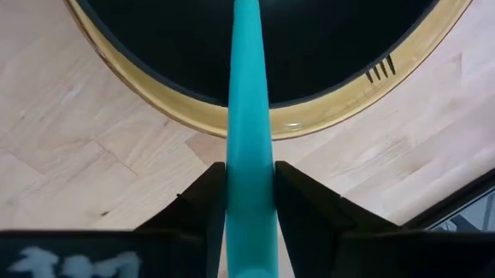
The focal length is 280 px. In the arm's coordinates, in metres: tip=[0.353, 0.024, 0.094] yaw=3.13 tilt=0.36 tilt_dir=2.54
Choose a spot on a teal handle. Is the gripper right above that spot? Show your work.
Teal handle: at (250, 231)
Going straight down, the gripper lands at: (248, 172)
Gap right in the image ≈ -0.009 m
Gap up in the image ≈ -0.002 m
Image right, in the arm's axes = (cos(yaw), sin(yaw)) = (cos(3.13), sin(3.13)) = (-1.000, 0.012)
Image up, in the arm's axes = (-sin(yaw), cos(yaw)) = (-0.012, -1.000)
Move = gap right × image right + gap up × image up = -0.009 × (-1.000, 0.012) + (-0.002) × (-0.012, -1.000) = (0.009, 0.002) m
Goal = tip + move = (0.353, 0.024) + (0.009, 0.002) = (0.362, 0.026) m
Length of the move = √(0.009² + 0.002²) = 0.009 m
Lined up (within 0.02 m)? 0.009 < 0.02, so yes
